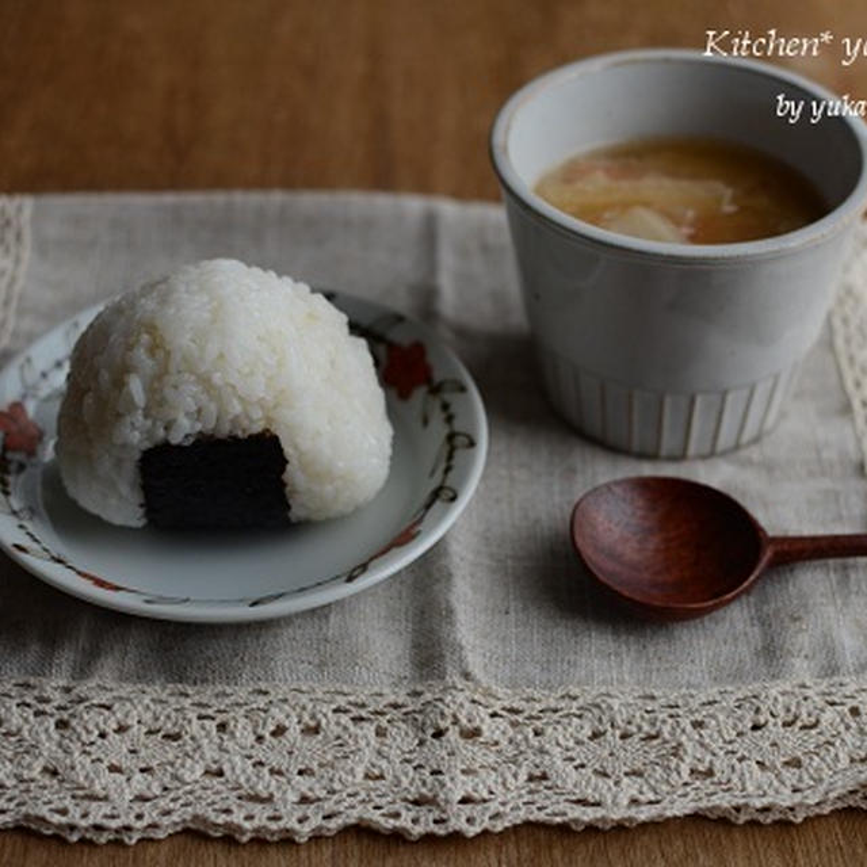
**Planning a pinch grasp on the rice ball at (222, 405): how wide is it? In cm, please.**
Close to 8.0 cm.

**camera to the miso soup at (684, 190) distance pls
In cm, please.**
Somewhere near 60.9 cm.

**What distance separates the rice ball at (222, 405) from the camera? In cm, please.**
53.9 cm or so.

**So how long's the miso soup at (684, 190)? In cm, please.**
That's around 7.8 cm.

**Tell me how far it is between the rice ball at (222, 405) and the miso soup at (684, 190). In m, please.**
It's about 0.152 m.

